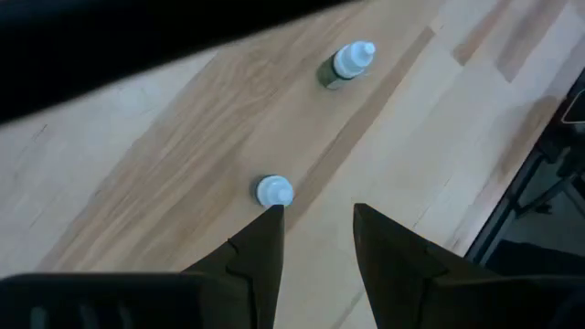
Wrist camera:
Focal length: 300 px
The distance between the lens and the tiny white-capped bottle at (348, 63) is 16.2 cm.
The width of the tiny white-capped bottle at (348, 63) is 1.7 cm.
